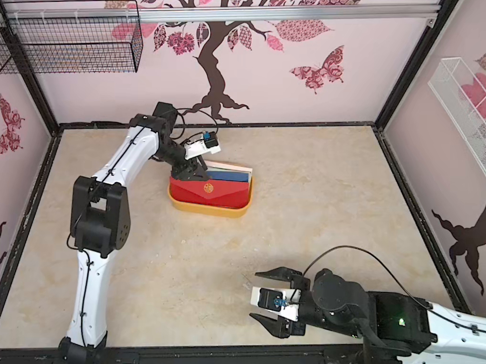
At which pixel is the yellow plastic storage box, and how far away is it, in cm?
(186, 206), 96.4 cm
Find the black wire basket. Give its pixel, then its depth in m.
(12, 49), 1.001 m
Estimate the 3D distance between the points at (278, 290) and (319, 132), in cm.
75.6
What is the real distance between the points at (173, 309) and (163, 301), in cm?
3.1
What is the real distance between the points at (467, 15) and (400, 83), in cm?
25.8
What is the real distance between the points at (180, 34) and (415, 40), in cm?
70.7
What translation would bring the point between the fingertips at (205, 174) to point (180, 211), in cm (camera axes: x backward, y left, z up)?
-4.9, 7.4, -11.0
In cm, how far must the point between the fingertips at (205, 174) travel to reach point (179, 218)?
15.9
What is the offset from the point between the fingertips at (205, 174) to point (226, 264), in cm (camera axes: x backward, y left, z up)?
3.5, -5.4, -23.8
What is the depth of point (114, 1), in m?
0.951
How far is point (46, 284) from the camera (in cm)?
88.4
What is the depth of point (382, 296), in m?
0.551
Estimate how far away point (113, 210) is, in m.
0.587
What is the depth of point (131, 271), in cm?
90.7
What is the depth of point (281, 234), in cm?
97.3
